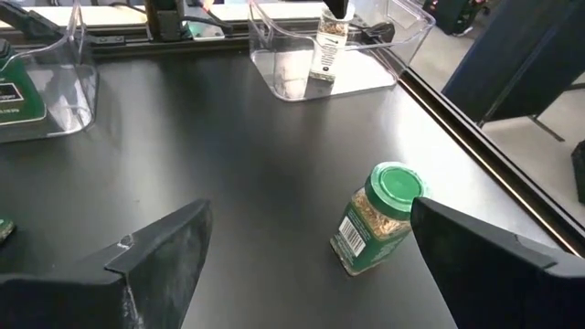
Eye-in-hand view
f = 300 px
Question: closer to camera: pixel (305, 111) or pixel (451, 21)?
Answer: Pixel (305, 111).

Question: Please verify whether the lens is less than 0.83 m from pixel (479, 78). (yes/no)
Answer: No.

Question: How far into the scene is pixel (477, 58), counting from the camera?
Answer: Approx. 1.32 m.

